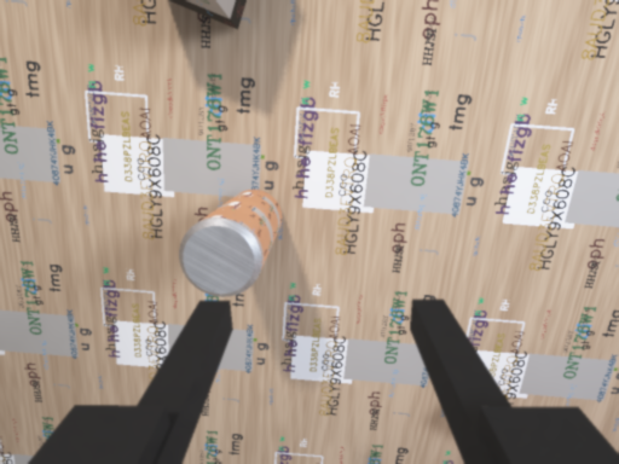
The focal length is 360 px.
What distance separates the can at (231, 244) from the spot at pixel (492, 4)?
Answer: 29.5 cm.
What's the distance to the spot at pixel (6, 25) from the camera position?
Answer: 31.7 cm.
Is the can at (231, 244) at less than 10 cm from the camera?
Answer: No.
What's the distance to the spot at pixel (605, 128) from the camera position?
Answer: 32.5 cm.
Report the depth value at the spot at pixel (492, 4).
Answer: 30.2 cm.
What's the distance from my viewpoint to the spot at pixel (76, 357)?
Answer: 40.1 cm.
